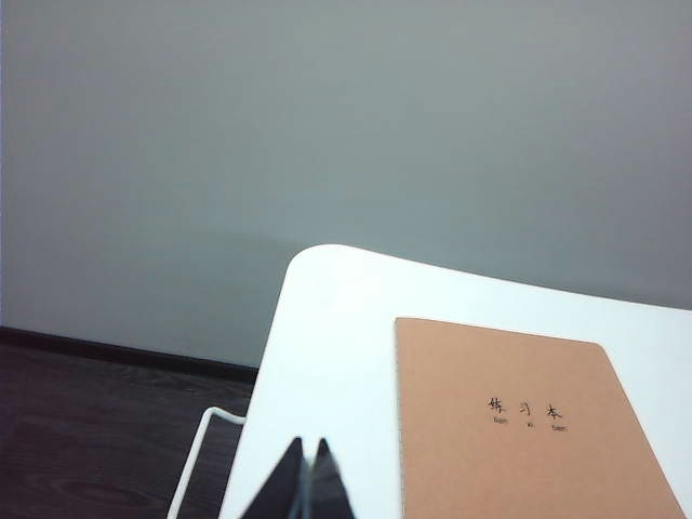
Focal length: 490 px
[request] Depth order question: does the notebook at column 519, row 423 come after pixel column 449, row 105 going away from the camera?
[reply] no
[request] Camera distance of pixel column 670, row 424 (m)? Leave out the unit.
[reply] 0.365
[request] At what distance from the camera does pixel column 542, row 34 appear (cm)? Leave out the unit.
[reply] 66.0
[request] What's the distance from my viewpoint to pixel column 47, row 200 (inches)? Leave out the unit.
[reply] 35.1
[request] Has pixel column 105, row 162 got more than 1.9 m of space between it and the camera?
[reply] no
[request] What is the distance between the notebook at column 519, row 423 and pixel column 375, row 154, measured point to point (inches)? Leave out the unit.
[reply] 20.9
